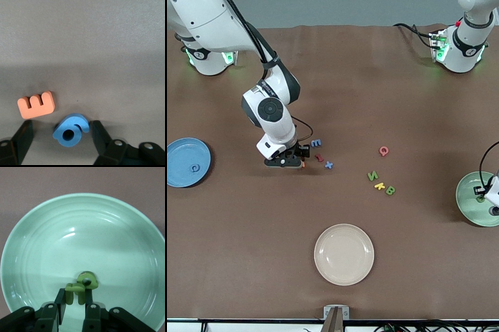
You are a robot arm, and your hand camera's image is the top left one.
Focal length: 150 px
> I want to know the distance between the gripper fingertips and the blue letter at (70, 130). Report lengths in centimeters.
1.5
